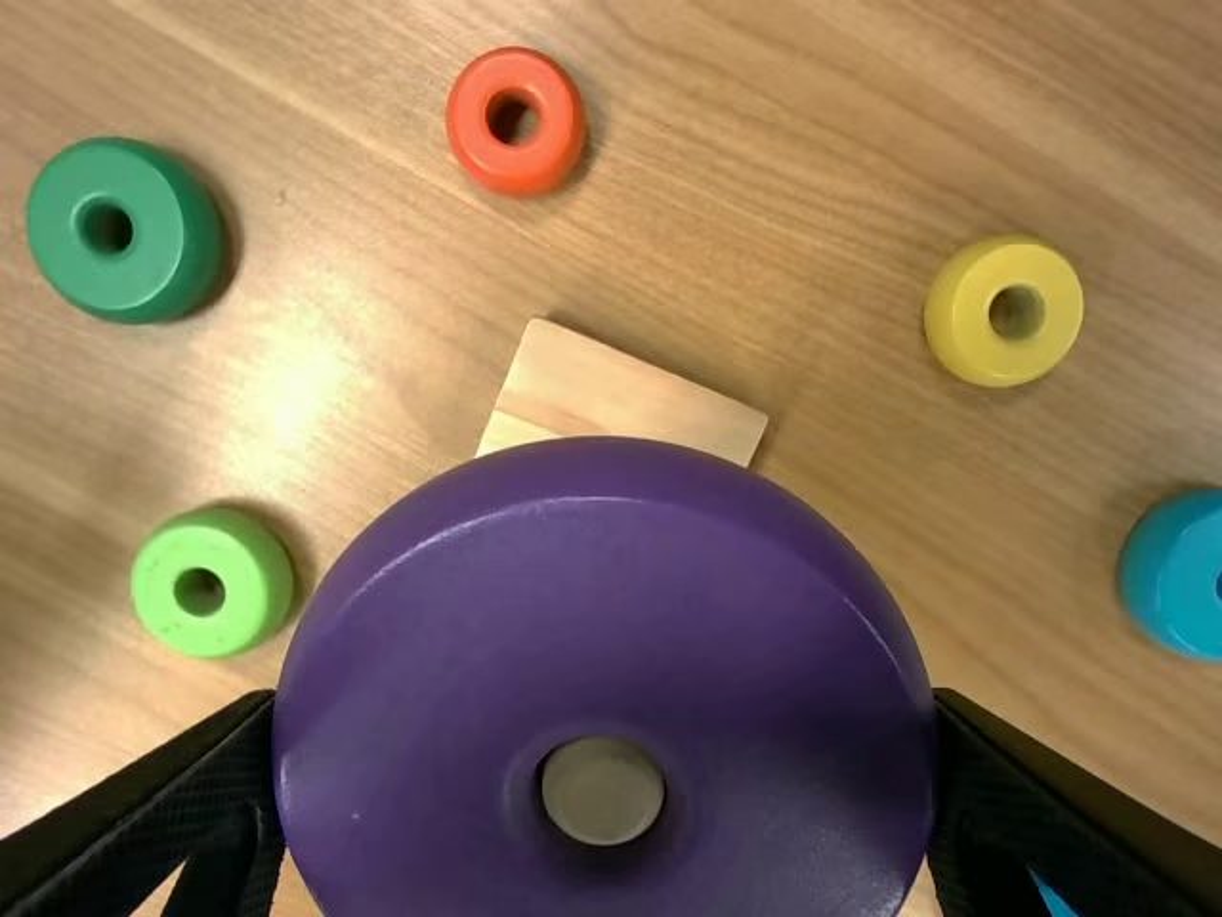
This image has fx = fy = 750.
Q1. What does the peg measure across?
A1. 0.013 m

